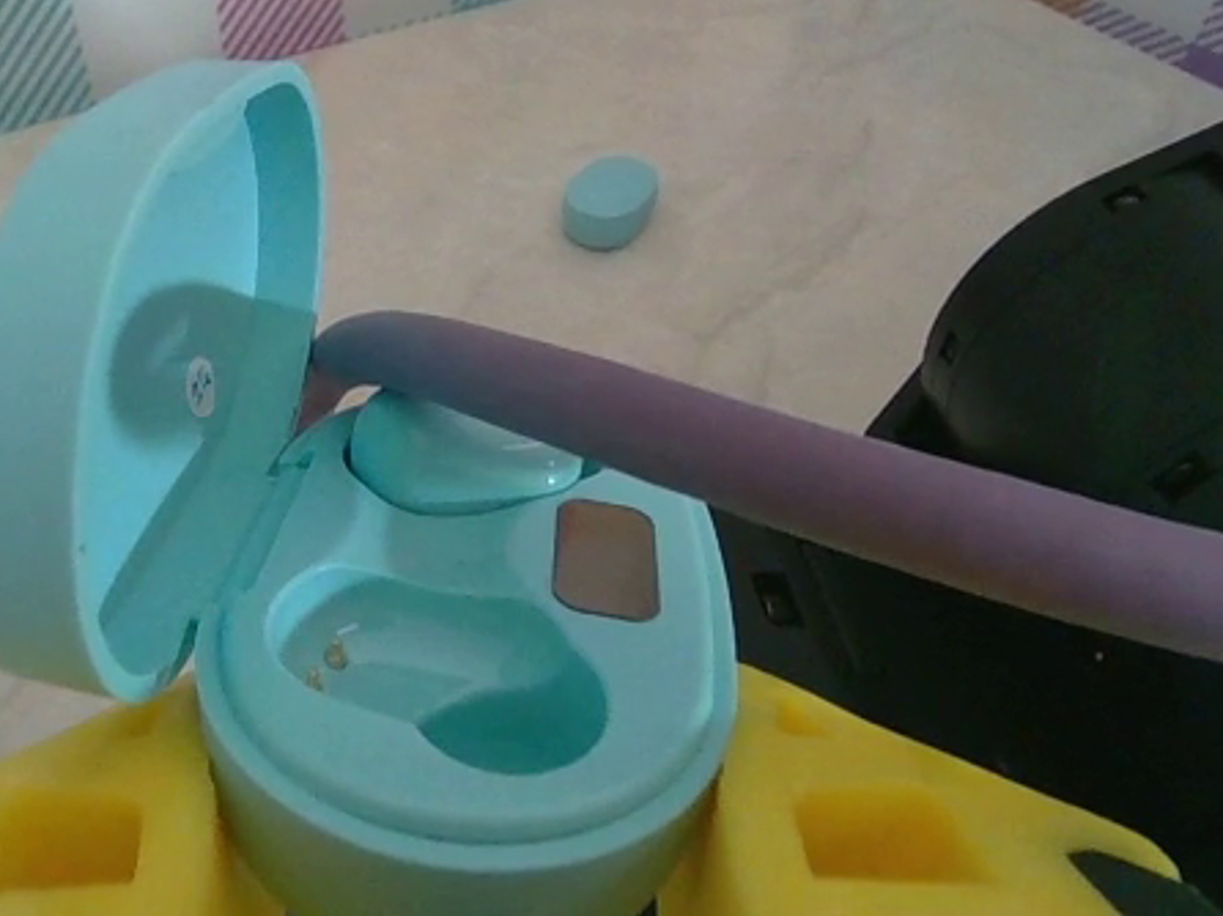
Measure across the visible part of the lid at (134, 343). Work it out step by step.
Physical size ≈ 4.3 cm
Opposite edges: (64, 683), (193, 65)
Apparent size = √((193 - 64)² + (683 - 65)²) = 631 px
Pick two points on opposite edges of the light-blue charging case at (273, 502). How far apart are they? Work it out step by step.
Physical size ≈ 5.8 cm
Opposite edges: (6, 213), (644, 904)
Apparent size = √((644 - 6)² + (904 - 213)²) = 940 px
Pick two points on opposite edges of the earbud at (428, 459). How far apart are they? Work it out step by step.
Physical size ≈ 1.7 cm
Opposite edges: (353, 435), (538, 496)
Apparent size = √((538 - 353)² + (496 - 435)²) = 195 px
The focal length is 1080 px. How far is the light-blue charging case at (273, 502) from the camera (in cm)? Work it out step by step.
Depth = focal length × physical size / apparent size = 1080 × 5.8 / 940 = 6.7 cm
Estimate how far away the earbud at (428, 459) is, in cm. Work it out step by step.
Depth = focal length × physical size / apparent size = 1080 × 1.7 / 195 = 9.4 cm
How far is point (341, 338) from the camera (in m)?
0.103
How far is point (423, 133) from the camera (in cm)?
63.7
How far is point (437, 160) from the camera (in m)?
0.617
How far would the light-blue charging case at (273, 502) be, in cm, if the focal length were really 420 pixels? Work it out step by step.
Depth = focal length × physical size / apparent size = 420 × 5.8 / 940 = 2.6 cm
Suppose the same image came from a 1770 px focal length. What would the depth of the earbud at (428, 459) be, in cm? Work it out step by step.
Depth = focal length × physical size / apparent size = 1770 × 1.7 / 195 = 15.4 cm
